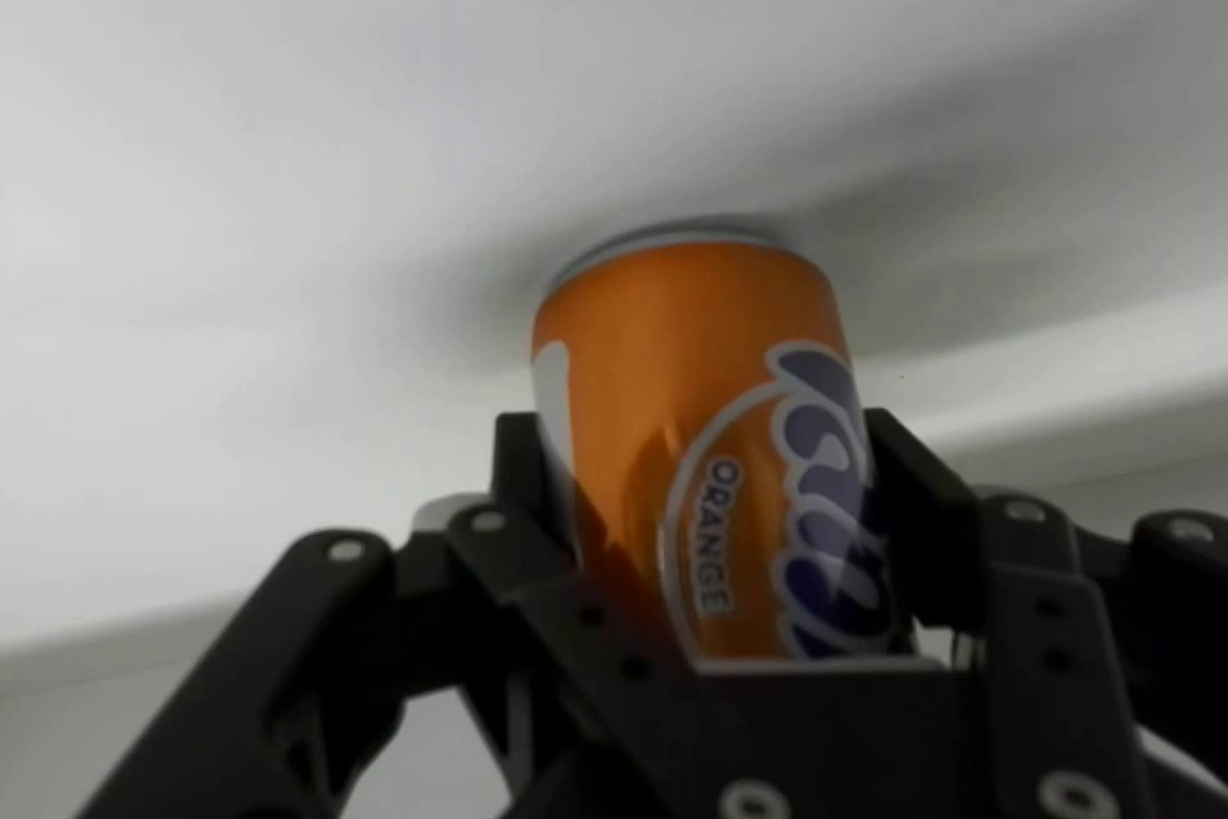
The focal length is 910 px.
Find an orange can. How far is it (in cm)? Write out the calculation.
Location: (706, 434)
Endpoints: (558, 466), (866, 428)
Apparent size = sqrt((866 - 558)^2 + (466 - 428)^2) = 310 px
Actual size: about 4.9 cm
Distance = focal length * actual size / apparent size = 910 * 4.9 / 310 = 14.4 cm
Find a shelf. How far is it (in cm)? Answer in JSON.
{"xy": [99, 273], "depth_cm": 14.5}
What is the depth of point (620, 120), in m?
0.127
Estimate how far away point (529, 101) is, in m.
0.121
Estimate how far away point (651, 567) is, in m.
0.129
